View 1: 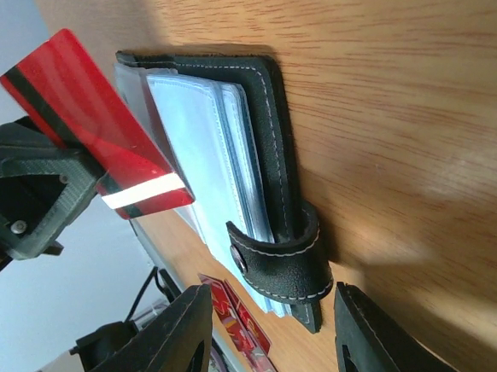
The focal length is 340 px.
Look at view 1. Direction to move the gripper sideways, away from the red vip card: right.
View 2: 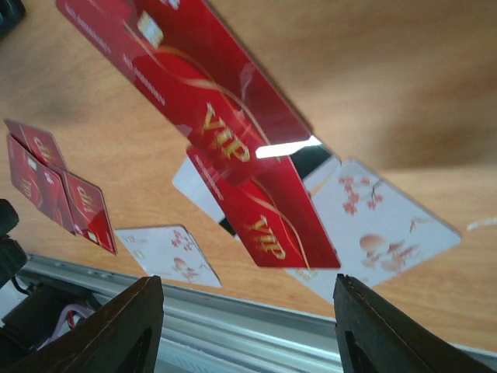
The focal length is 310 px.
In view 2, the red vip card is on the left.
